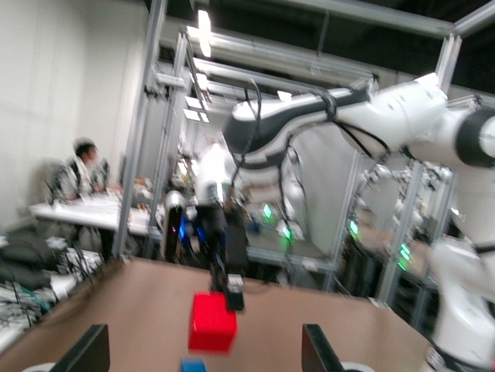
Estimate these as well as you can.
**Is the red block at column 212, row 325 at a distance of less than 40 centimetres from the tips of the gripper fingers? Yes or no?**
yes

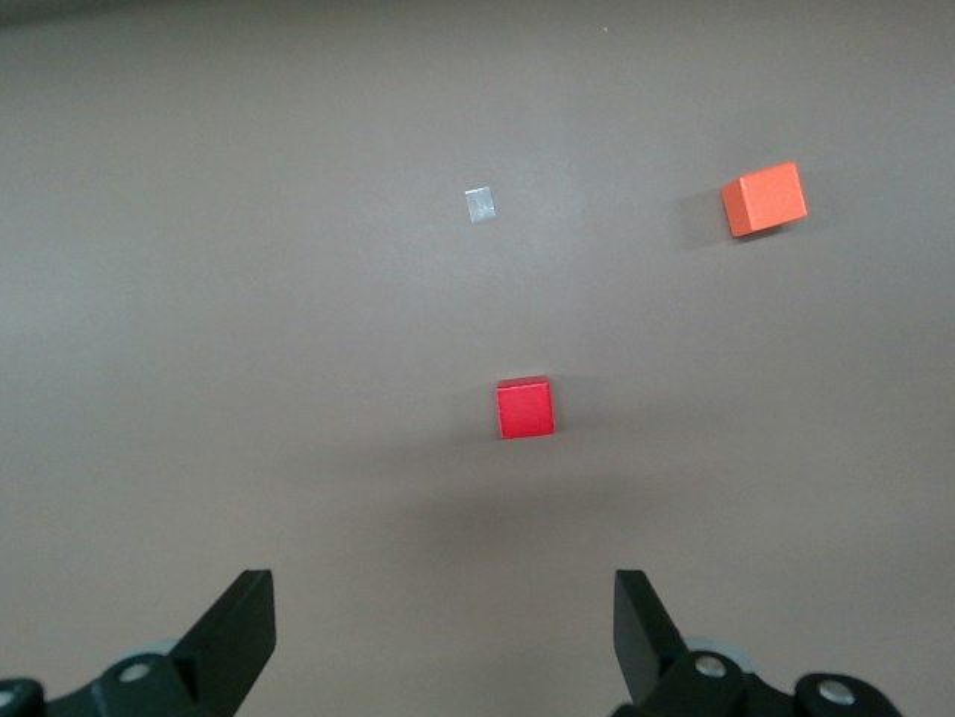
**Is the red block at column 525, row 411 at a distance of less than 25 centimetres from the tips of the gripper fingers? Yes or no?**
no

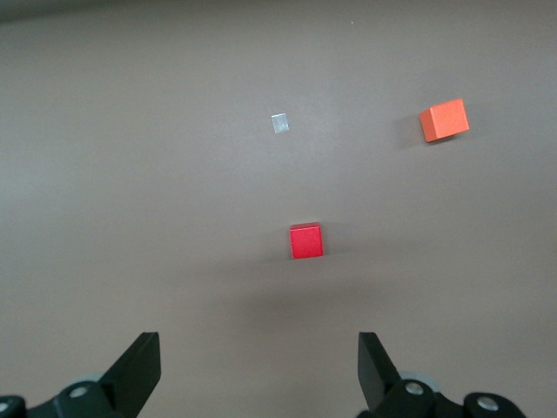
**Is the red block at column 306, row 241 at a distance of less than 18 centimetres from the tips of the gripper fingers? Yes or no?**
no

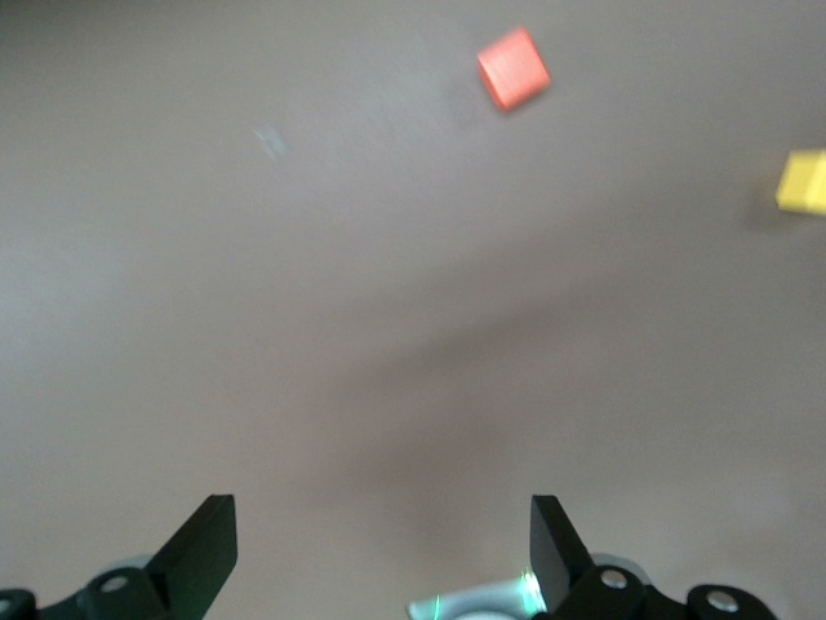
**Is the orange cube at column 514, row 74 at a distance of less than 30 centimetres from the tips of the gripper fingers? Yes or no?**
no

